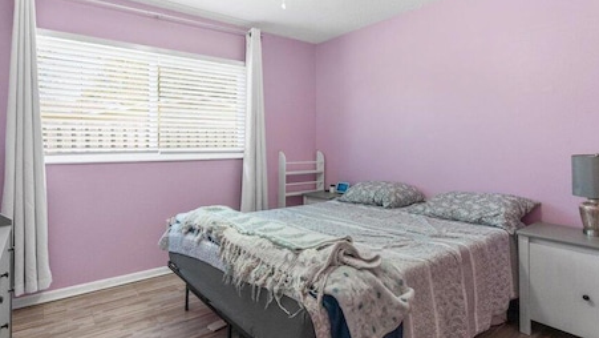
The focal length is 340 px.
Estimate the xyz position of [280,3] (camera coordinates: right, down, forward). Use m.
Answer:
(-0.18, -1.59, 3.13)

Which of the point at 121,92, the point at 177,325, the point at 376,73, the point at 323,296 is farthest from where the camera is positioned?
the point at 376,73

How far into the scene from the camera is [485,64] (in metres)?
2.93

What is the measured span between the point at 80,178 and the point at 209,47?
5.87 ft

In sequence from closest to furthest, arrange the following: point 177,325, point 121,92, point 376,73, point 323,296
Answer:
point 323,296 < point 177,325 < point 121,92 < point 376,73

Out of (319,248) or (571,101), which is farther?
(571,101)

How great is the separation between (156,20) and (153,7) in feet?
0.40

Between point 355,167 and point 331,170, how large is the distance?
1.39 ft

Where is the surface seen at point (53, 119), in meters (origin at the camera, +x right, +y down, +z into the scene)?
(-2.03, -0.42, 2.70)

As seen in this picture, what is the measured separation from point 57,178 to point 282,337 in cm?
238

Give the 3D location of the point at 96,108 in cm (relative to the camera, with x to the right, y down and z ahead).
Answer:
(-179, -54, 289)

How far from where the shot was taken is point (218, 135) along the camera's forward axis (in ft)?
12.1

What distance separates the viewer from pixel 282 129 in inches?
165

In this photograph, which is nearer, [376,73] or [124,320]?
[124,320]

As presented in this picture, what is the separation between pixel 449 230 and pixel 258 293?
1.50 meters

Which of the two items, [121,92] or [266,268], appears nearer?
[266,268]

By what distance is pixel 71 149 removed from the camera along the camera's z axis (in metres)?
2.80

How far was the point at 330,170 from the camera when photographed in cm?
445

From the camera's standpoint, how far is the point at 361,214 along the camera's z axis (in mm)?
3014

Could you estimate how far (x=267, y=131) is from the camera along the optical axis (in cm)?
405

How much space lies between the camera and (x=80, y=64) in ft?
9.15

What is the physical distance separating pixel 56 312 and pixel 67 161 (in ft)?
3.79

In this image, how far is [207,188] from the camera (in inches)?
142
